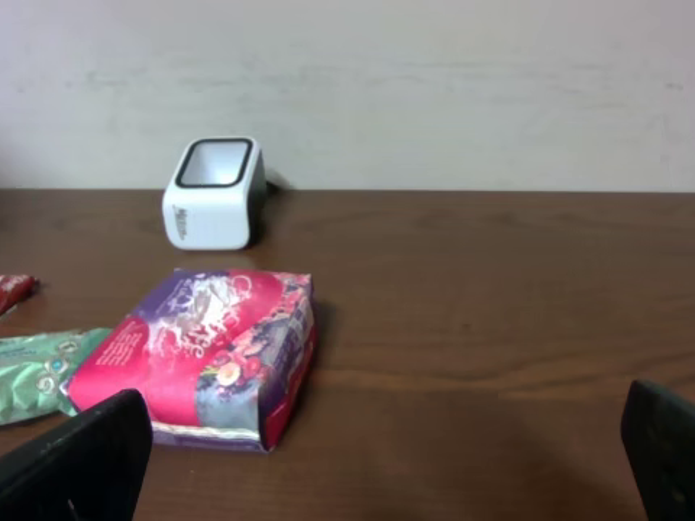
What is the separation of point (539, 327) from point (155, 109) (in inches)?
20.49

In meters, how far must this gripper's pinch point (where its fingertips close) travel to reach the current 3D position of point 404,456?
0.199

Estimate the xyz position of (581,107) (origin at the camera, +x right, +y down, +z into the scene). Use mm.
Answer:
(267, -175, 517)

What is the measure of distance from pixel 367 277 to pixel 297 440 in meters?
0.182

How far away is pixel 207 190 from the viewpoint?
0.477m

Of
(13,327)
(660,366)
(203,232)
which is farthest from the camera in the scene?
(203,232)

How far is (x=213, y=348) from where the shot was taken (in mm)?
283

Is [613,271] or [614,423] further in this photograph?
[613,271]

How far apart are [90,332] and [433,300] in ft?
0.864

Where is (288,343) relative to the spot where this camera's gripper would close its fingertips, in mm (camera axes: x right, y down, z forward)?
(-42, 18, 203)

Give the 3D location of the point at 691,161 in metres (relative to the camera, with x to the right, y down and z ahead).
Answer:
(0.408, -0.118, 0.527)

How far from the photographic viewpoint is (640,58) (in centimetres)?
48.1

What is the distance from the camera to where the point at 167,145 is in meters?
0.627

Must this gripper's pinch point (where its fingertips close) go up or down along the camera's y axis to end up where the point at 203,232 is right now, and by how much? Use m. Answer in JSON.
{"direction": "up", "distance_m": 0.063}

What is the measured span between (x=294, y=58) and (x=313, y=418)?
412 mm

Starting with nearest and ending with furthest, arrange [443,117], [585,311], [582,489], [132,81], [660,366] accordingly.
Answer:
[582,489]
[660,366]
[585,311]
[443,117]
[132,81]

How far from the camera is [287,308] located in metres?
0.317

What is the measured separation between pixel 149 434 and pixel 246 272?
25.6 cm

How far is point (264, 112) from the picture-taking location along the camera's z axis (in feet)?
1.908

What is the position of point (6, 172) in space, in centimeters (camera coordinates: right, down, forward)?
(-48.0, -12.4, 69.0)

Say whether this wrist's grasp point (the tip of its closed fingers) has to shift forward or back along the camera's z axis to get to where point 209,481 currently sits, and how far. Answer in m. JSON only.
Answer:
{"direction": "forward", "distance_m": 0.179}

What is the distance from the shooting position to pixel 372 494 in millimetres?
257

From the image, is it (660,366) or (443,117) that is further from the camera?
(443,117)

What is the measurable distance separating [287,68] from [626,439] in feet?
1.776

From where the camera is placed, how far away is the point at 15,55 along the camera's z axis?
1.954ft

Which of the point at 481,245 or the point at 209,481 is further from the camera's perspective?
the point at 481,245

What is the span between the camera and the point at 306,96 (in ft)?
1.848
